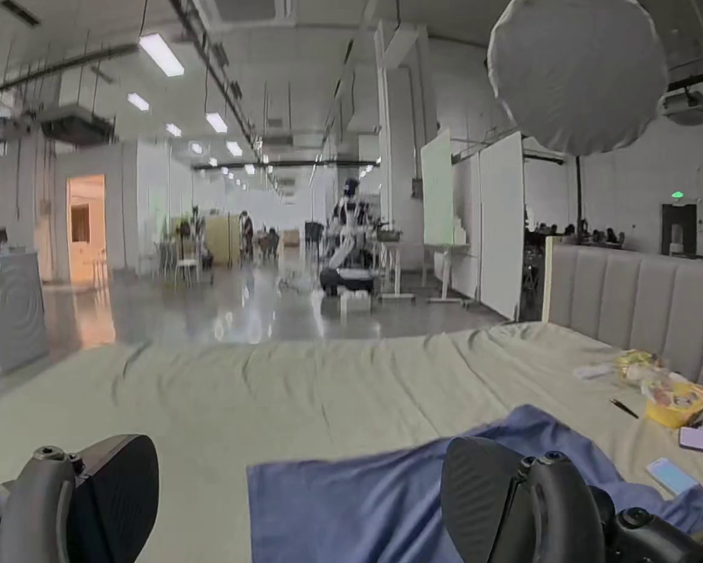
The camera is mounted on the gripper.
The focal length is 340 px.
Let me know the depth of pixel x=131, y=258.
19.7 ft.
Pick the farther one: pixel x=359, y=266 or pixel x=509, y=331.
Pixel x=359, y=266.
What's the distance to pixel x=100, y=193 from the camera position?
18.8 ft.
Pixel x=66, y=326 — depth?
9.4 ft.
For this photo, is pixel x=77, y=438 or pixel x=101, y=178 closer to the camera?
Pixel x=77, y=438.
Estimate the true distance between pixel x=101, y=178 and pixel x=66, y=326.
14.5 ft.
